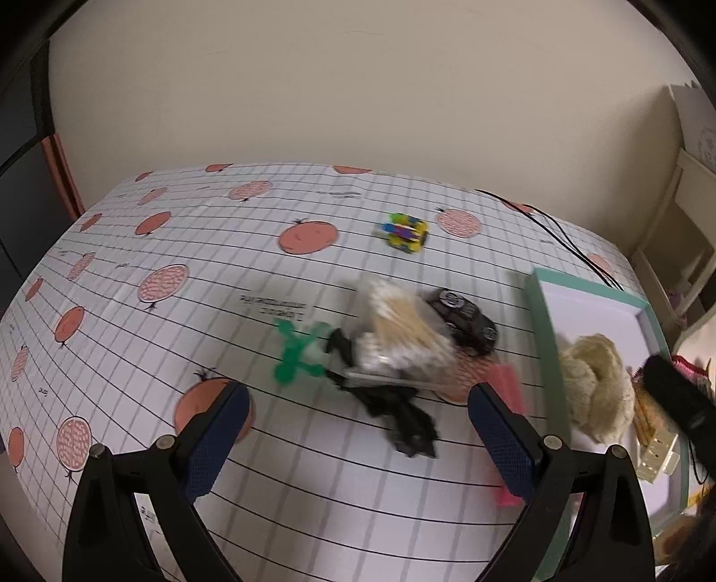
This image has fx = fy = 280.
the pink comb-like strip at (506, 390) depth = 0.169 metres
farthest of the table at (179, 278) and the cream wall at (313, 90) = The cream wall
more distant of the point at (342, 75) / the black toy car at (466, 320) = The point at (342, 75)
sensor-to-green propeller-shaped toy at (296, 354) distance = 0.203 metres
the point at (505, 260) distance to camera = 0.295 metres
